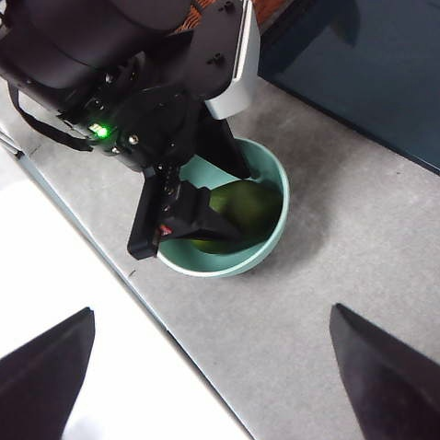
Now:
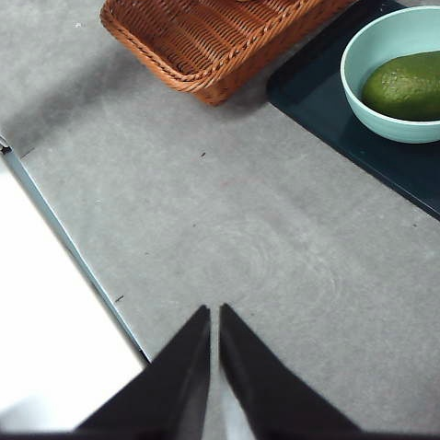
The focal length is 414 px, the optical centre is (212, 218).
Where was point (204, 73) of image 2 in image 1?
hidden
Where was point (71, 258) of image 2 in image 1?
[85, 241]
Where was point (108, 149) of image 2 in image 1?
hidden
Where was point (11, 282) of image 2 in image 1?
[35, 269]
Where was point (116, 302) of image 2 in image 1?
[130, 276]
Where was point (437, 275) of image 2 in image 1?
[422, 217]
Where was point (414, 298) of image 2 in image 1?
[401, 241]
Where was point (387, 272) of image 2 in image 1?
[374, 219]
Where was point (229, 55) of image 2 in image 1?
hidden
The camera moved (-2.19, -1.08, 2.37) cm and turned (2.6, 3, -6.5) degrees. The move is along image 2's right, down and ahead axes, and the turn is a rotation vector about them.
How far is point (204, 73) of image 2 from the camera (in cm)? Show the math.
Match in image 1: hidden, so can't triangulate
Estimated depth: about 36.4 cm
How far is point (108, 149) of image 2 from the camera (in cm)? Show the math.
Match in image 1: hidden, so can't triangulate
Estimated depth: about 44.3 cm
